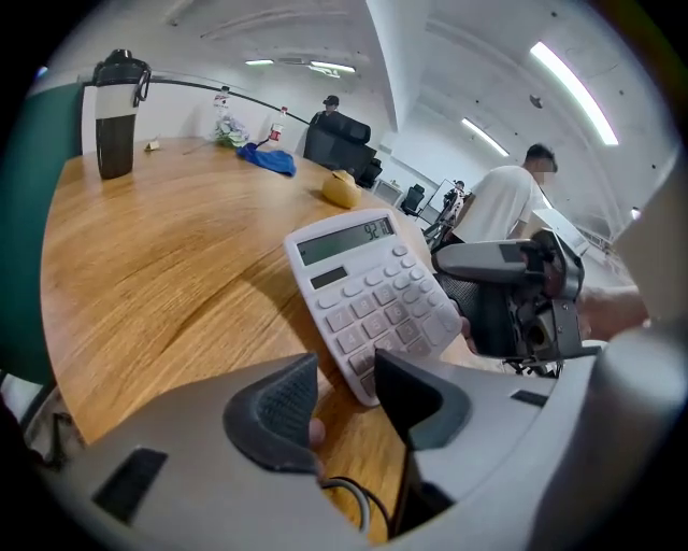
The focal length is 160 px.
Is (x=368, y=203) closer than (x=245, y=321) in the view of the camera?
No

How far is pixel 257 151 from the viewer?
0.369m

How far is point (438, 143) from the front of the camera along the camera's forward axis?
126.07 inches

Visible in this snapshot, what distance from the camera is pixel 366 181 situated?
4234 millimetres

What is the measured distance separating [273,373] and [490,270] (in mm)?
149

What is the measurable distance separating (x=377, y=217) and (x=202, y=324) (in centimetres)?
16.6

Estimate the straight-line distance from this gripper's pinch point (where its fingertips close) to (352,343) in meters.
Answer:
0.004

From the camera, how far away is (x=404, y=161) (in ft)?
12.391

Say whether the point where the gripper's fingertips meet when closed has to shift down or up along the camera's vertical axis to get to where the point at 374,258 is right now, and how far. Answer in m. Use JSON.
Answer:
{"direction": "up", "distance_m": 0.066}

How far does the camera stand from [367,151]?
101.8cm

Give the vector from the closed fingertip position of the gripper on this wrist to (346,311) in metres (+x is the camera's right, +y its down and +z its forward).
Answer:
(-0.006, -0.025, 0.009)

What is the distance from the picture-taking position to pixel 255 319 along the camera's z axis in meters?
0.108

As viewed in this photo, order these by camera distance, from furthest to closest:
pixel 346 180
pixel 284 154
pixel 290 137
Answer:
pixel 290 137 > pixel 284 154 > pixel 346 180

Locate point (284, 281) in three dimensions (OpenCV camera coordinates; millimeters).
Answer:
(-55, 7, 145)

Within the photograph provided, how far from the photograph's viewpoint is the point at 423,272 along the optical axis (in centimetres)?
13.4

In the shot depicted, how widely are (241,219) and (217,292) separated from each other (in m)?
0.114

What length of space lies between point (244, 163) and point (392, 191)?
4.746 meters

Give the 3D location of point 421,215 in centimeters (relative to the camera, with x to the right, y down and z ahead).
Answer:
(226.5, -167.5, 430.2)

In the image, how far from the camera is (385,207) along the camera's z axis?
2.179 ft

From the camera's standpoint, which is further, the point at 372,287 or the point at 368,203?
the point at 368,203

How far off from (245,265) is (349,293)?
0.098 meters

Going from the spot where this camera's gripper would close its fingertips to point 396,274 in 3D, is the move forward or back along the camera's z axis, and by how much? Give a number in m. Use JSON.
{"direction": "forward", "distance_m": 0.025}

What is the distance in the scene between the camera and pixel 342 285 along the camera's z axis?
0.127 m

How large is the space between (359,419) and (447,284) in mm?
139

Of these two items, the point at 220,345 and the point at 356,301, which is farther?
the point at 356,301

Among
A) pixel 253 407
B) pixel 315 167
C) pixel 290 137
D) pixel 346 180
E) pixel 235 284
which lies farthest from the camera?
pixel 290 137

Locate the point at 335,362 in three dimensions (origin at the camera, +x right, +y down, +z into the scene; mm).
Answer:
(-5, 62, 104)
